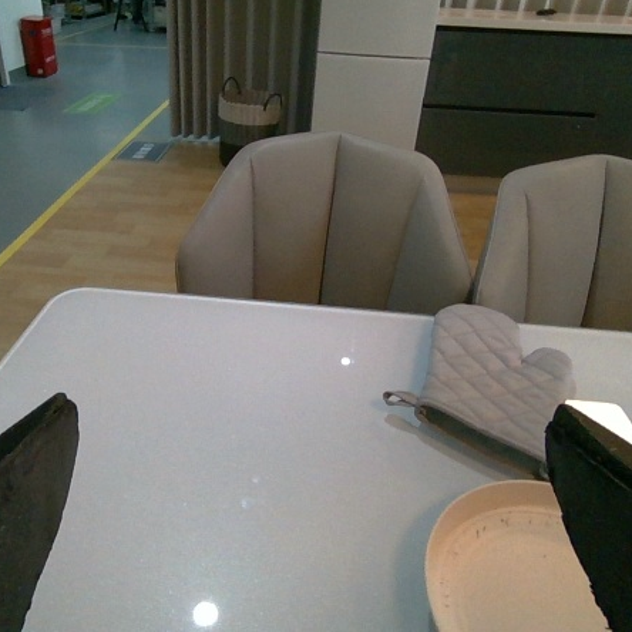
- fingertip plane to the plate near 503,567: 20 cm.
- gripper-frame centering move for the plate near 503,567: 19 cm to the right; 34 cm down.
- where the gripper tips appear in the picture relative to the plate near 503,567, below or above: Above.
